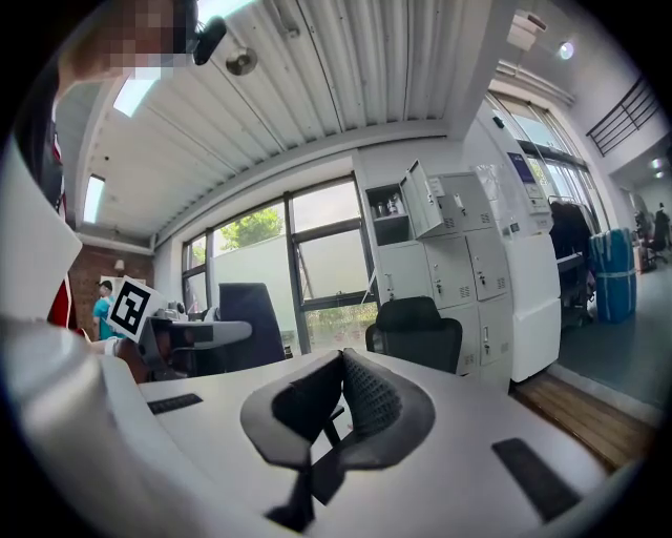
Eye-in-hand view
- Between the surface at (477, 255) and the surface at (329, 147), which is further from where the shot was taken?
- The surface at (329, 147).
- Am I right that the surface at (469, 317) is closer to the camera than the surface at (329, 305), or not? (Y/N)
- Y.
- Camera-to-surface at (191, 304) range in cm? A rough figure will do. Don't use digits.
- Two hundred forty-eight centimetres.
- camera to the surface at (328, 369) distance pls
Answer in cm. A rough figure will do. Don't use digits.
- Nine centimetres.
